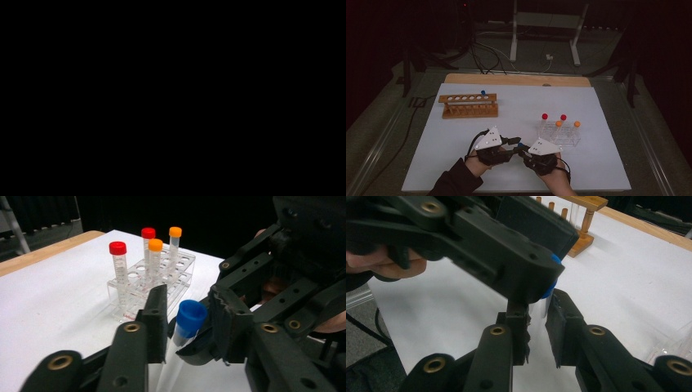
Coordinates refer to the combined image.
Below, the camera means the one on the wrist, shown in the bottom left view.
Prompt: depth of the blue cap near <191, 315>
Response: Close to 9.6 cm.

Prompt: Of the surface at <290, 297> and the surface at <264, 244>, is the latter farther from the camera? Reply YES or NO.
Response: YES

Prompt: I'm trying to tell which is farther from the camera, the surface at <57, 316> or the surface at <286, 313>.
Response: I'd go with the surface at <57, 316>.

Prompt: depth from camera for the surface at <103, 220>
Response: Approximately 140.1 cm.

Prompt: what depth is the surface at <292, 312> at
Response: 10.3 cm, roughly.

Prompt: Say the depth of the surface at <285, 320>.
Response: It's about 9.7 cm away.

